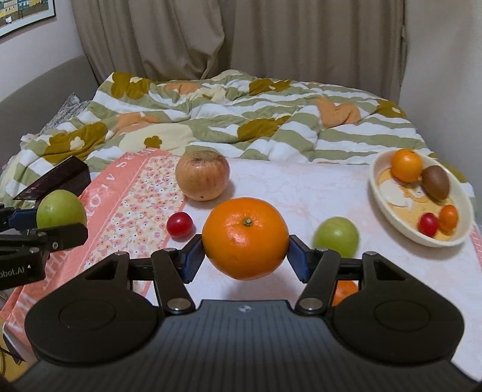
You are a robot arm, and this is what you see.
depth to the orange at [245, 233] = 0.116 m.
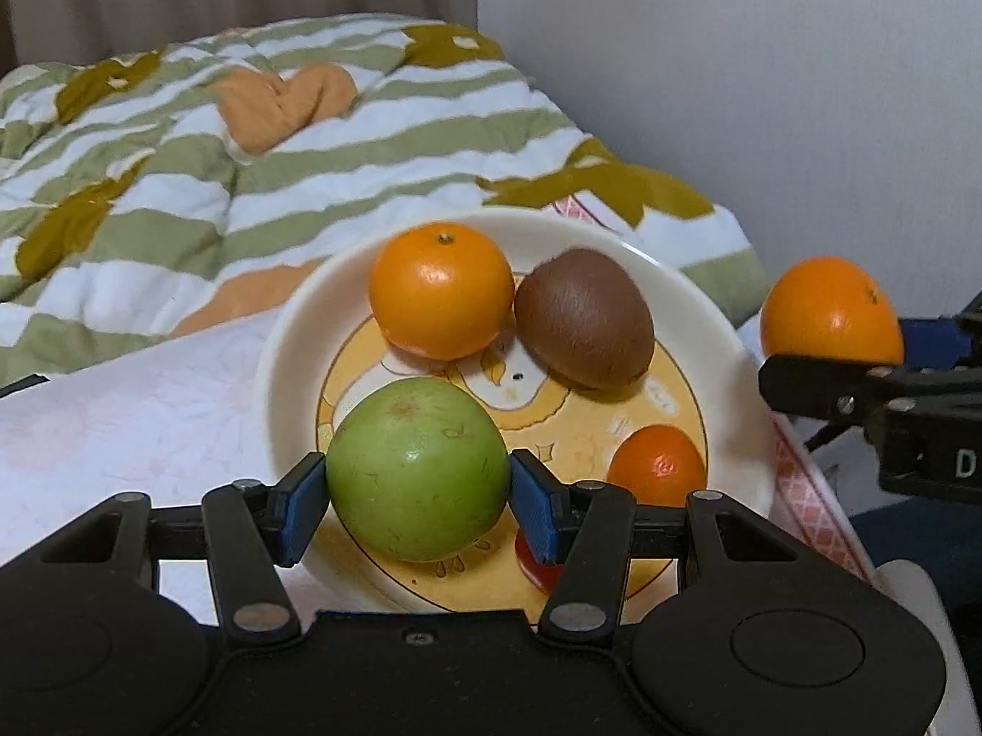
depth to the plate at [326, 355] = 0.218 m.
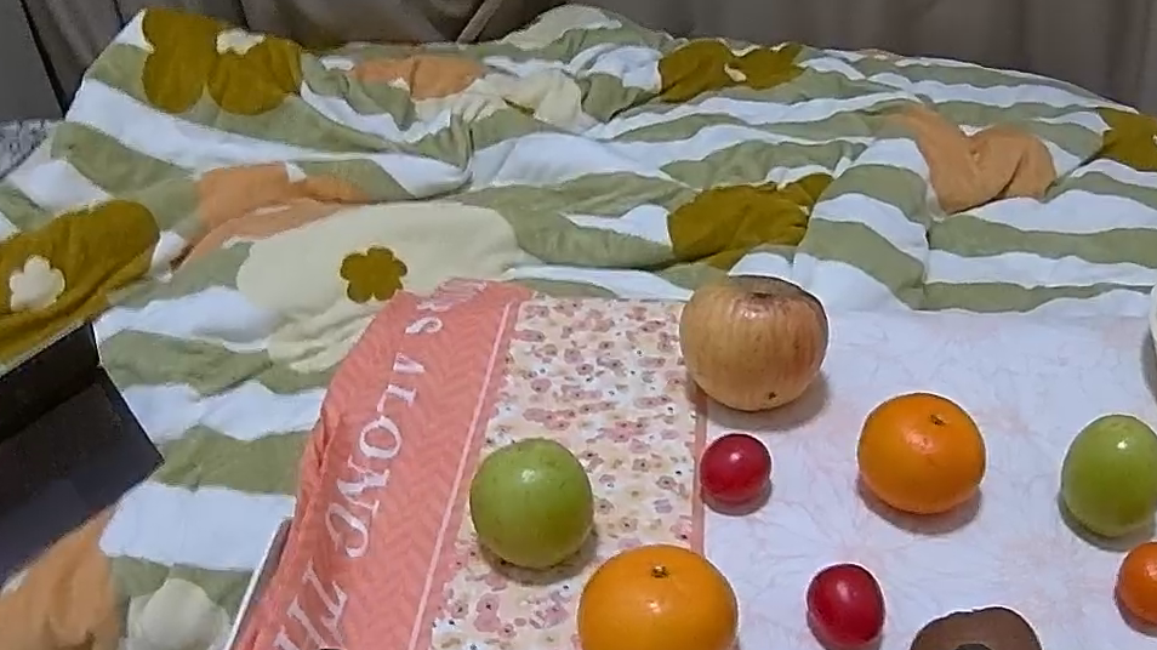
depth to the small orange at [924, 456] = 0.377 m.
